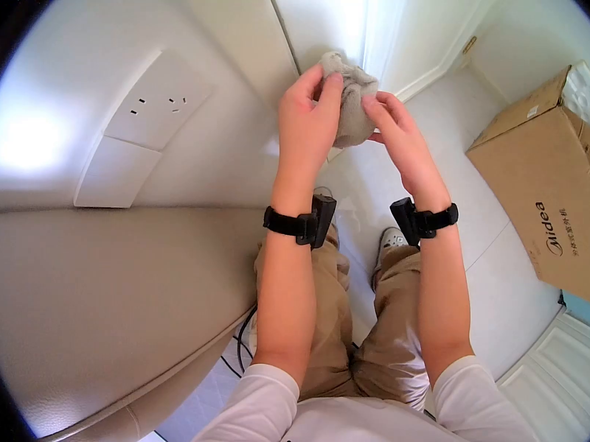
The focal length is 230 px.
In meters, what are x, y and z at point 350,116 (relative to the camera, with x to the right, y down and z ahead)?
(0.063, -0.125, 0.242)

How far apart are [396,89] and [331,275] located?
2.008ft

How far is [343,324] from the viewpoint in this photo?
0.40m

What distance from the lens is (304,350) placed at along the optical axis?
0.916ft

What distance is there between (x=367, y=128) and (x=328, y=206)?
0.389 feet

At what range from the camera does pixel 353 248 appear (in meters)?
0.96

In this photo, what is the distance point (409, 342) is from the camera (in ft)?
1.02

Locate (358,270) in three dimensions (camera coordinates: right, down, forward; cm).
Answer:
(24.5, 19.2, 83.6)

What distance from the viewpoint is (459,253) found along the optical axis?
0.24 m

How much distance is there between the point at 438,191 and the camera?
0.23 metres

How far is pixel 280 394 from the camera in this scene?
220mm

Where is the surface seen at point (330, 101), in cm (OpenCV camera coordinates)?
(3.5, -12.5, 21.1)

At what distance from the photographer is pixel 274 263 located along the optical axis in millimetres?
270

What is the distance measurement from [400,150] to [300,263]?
0.595 ft

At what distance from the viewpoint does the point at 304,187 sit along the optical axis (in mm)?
242
